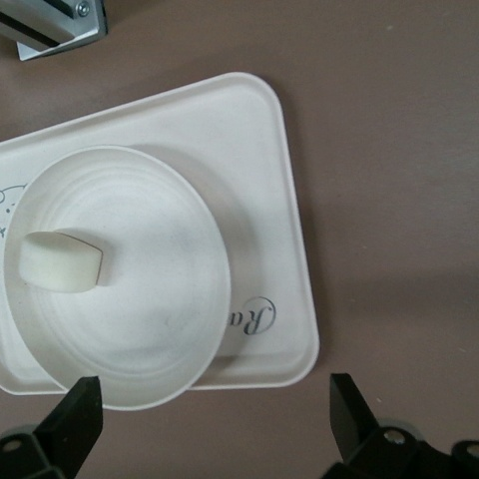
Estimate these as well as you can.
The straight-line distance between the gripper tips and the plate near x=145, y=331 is 16.2 centimeters.
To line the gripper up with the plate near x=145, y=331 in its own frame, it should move 6.6 centimeters left and 3.0 centimeters down.
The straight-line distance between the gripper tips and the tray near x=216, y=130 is 18.0 centimeters.
